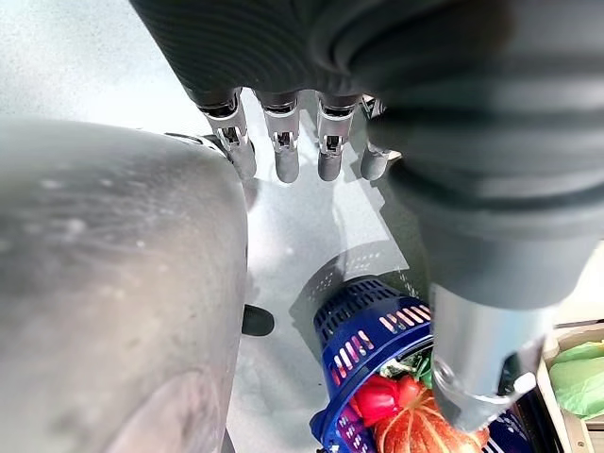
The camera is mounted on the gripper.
Which sits in front relative to the camera, the surface at 177,284 or the surface at 350,321?
surface at 177,284
Which sits in front relative to the camera, the surface at 489,240 or the surface at 194,328?
surface at 489,240
I want to know how far the surface at 52,200 is from the camera. Report lengths in cm.
7.9
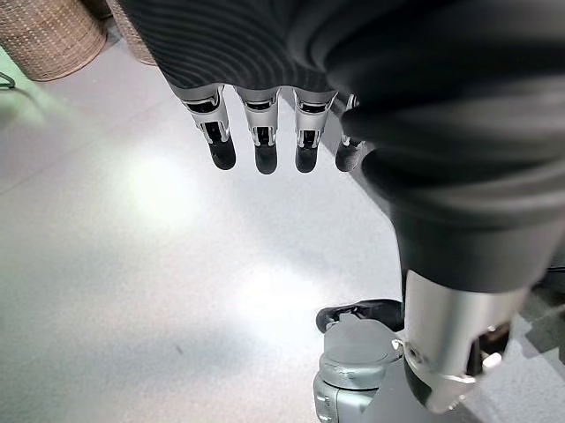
Which sits in front relative to the camera, the surface at 545,317 or the surface at 500,21?
surface at 500,21
Which sits in front relative to the camera, the surface at 484,322 or the surface at 309,197?
surface at 484,322
I want to know how far the surface at 80,322 is from the camera. Report lengths in cm.
73.2
